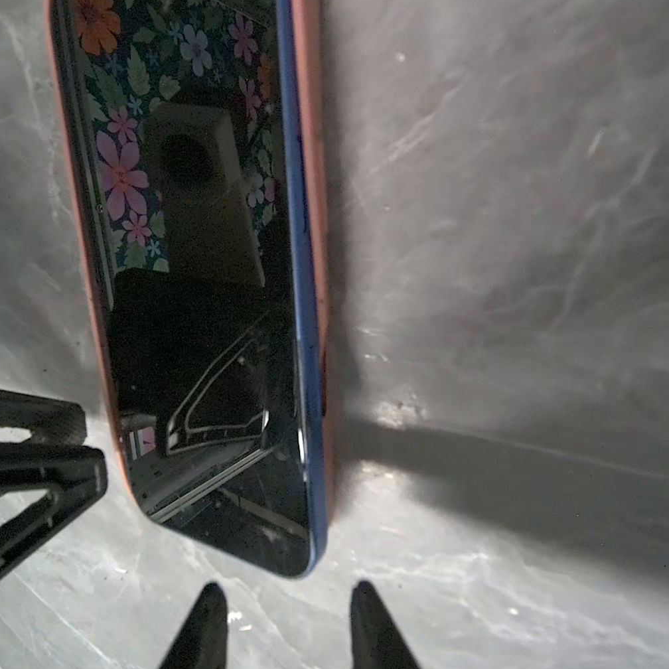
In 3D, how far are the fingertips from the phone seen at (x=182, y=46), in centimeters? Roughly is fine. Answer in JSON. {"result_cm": 12}
